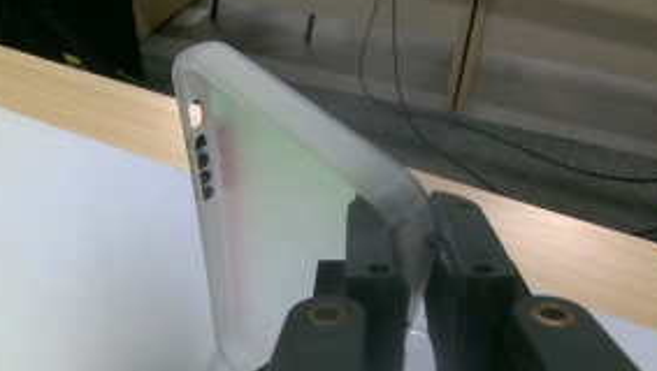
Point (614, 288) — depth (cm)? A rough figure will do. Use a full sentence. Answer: The depth of point (614, 288) is 35 cm.
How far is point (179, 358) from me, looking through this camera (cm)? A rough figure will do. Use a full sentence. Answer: Relative to the camera, point (179, 358) sits at a depth of 30 cm.
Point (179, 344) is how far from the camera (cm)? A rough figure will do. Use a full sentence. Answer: The camera's distance to point (179, 344) comes out to 30 cm.
